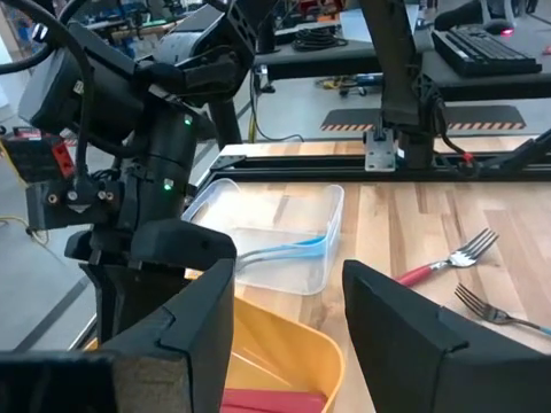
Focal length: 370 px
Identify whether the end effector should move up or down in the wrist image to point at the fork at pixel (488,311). It has to go down to point at the fork at pixel (488,311).
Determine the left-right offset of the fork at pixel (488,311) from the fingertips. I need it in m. I'd say 0.231 metres to the right.
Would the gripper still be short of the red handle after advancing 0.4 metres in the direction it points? no
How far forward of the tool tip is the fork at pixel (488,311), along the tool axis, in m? Roughly 0.229 metres ahead of the tips.
